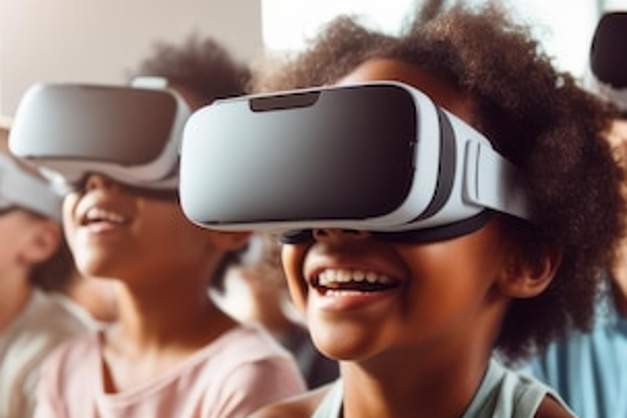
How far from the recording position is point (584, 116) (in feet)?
1.88

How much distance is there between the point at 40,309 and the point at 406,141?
18.9 inches

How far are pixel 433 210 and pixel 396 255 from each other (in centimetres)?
4

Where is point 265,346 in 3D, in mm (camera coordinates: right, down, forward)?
(-30, 89, 736)

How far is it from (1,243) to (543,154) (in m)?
0.46

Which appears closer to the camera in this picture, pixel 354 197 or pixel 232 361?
pixel 354 197

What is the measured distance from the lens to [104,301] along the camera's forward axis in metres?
0.88

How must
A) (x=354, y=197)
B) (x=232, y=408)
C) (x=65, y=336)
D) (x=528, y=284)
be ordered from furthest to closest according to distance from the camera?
1. (x=65, y=336)
2. (x=232, y=408)
3. (x=528, y=284)
4. (x=354, y=197)

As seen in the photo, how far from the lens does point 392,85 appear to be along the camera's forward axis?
462mm

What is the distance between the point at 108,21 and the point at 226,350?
2.36 ft

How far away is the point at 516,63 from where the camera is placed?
0.55m

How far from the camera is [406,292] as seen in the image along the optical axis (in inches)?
20.2

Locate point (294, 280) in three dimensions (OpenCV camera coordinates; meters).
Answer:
(-0.01, 0.03, 0.54)

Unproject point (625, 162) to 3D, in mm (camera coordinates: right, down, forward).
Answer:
(181, -27, 653)

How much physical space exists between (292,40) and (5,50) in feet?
1.96

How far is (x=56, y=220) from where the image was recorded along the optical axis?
869mm

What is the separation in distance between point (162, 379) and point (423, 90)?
11.6 inches

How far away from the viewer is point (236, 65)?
795mm

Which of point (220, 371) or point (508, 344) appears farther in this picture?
point (220, 371)

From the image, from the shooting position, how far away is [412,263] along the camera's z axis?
0.51 meters

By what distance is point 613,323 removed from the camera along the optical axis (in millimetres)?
729

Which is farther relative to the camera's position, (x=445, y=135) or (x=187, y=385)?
(x=187, y=385)

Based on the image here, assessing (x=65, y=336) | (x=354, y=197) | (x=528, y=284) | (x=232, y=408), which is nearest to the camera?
(x=354, y=197)
